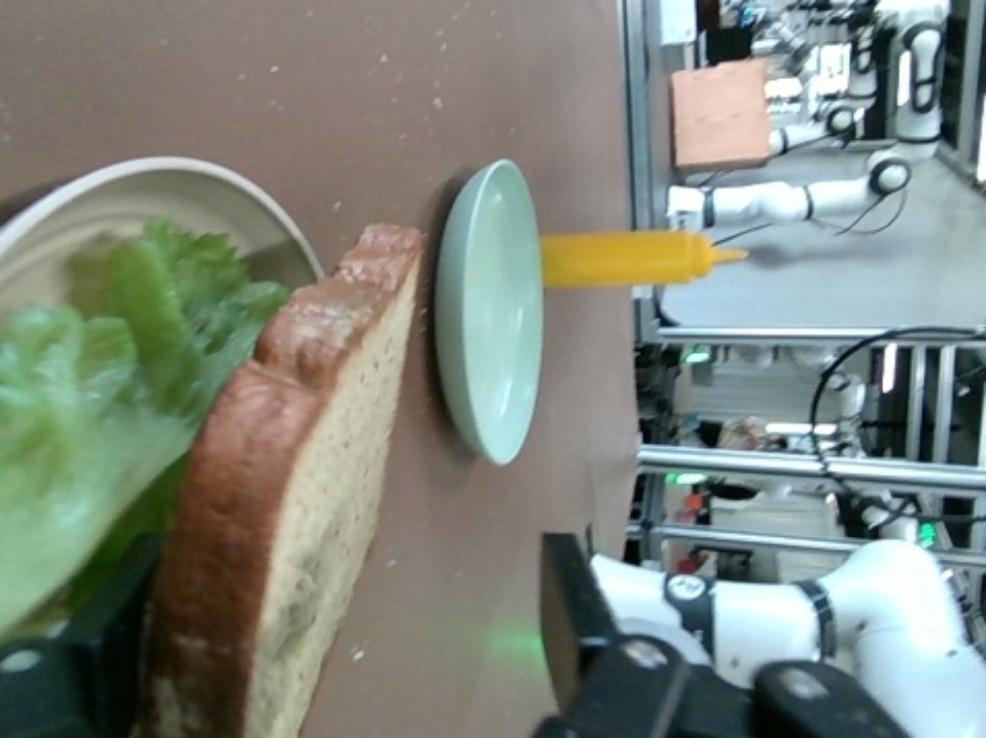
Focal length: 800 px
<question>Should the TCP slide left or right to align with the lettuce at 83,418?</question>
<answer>left</answer>
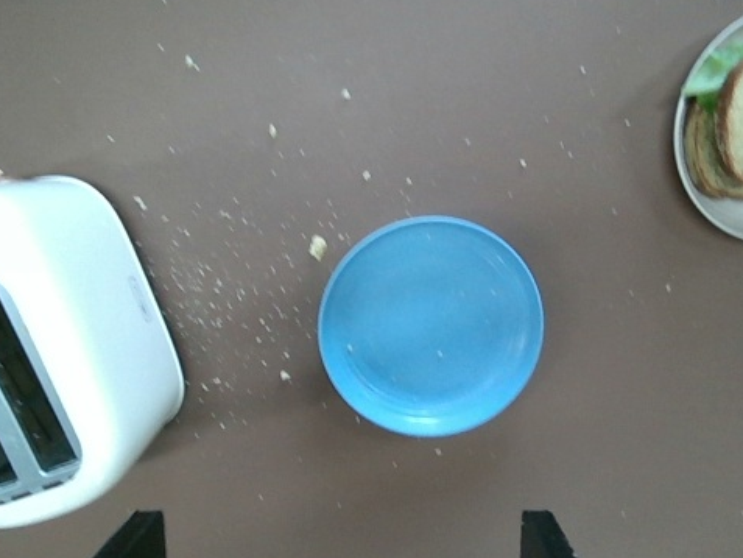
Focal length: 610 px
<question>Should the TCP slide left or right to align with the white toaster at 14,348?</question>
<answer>left</answer>
